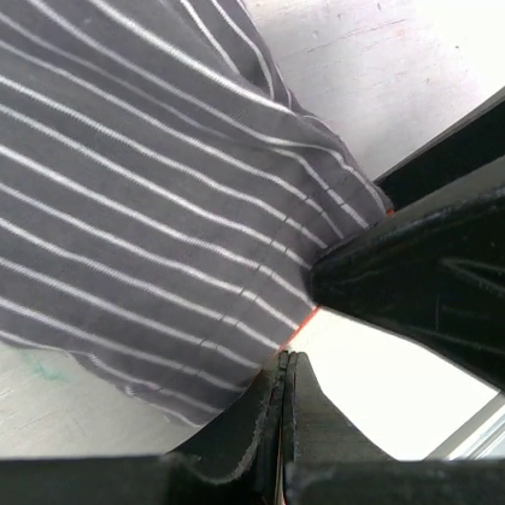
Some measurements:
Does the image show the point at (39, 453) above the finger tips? No.
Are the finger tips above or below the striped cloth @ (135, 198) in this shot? Below.
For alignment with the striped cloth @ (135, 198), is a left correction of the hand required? Yes.
